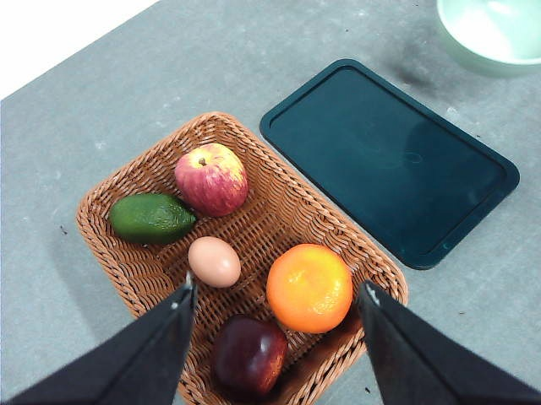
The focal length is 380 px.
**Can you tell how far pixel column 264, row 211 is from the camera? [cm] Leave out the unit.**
42.7

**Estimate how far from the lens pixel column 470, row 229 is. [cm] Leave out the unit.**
38.9

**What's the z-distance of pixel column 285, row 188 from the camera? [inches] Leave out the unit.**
15.3

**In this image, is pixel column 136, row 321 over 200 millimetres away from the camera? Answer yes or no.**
no

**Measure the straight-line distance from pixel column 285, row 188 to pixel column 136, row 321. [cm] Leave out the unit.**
29.6

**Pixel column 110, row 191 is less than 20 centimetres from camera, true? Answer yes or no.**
no

